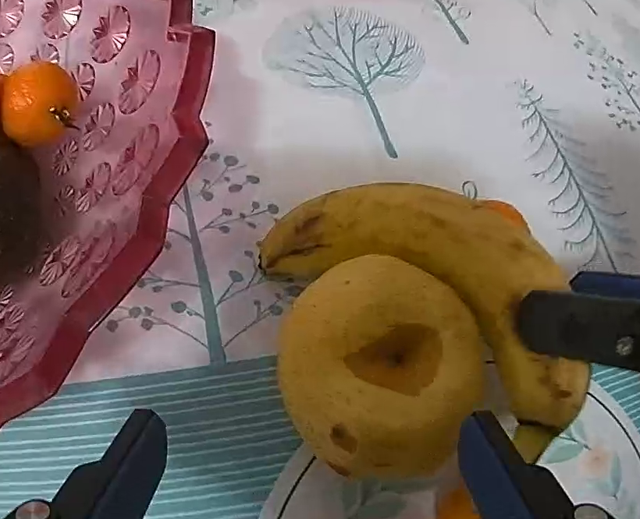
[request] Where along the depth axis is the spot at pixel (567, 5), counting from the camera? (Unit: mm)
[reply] 346
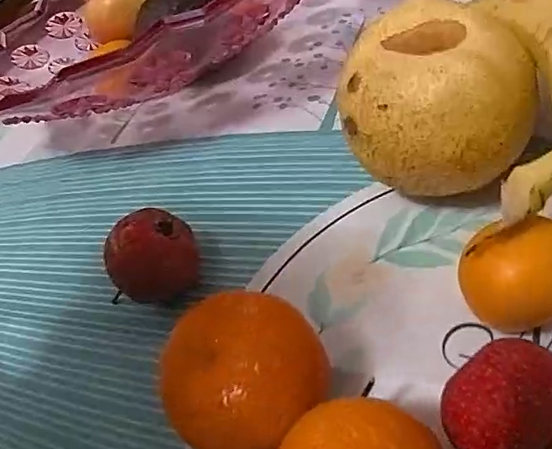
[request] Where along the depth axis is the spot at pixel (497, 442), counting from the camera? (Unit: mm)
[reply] 92
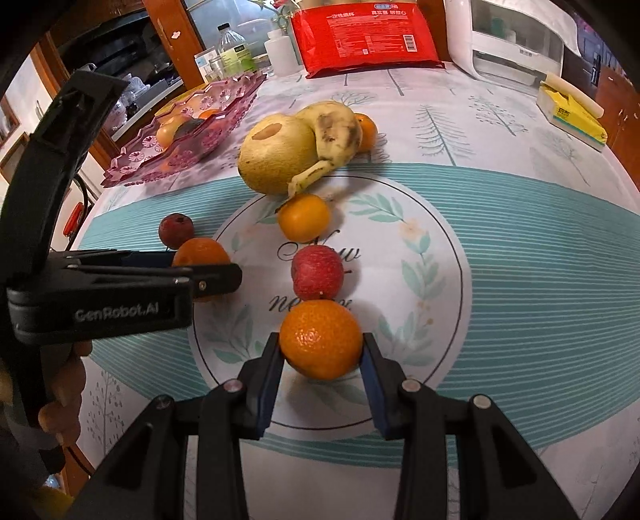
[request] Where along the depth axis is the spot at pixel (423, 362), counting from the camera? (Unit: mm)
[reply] 120
